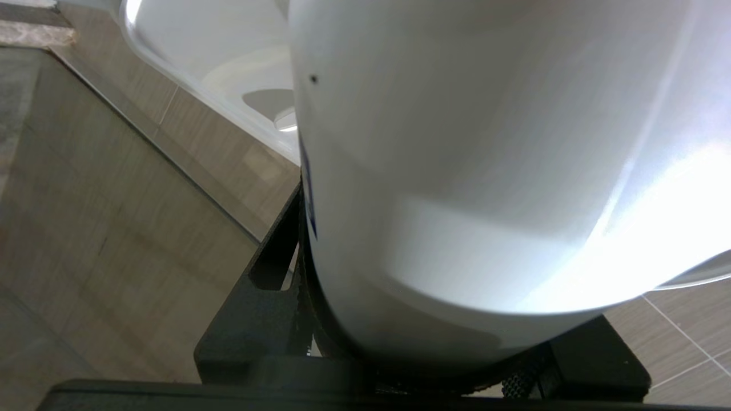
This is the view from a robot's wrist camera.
pixel column 215, row 173 depth estimate: 0.684 m
pixel column 215, row 165 farther than pixel column 241, row 100 by: 0.387 m
depth of pixel column 136, row 196: 0.743 m
depth of pixel column 169, row 234: 0.762 m
depth of pixel column 99, row 184: 0.758 m
